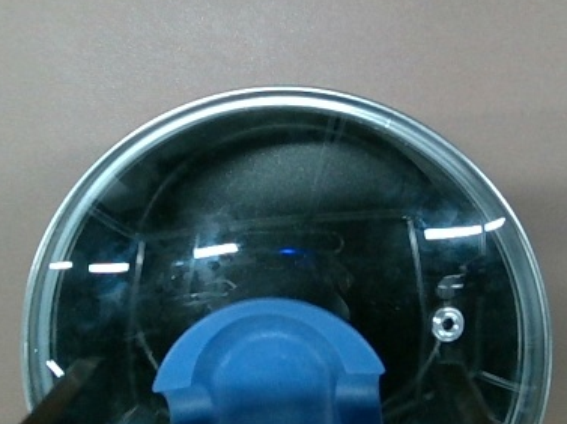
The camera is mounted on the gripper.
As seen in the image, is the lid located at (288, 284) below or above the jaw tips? above
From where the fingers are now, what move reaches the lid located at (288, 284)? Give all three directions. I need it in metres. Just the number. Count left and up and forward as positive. (-0.003, +0.013, +0.043)
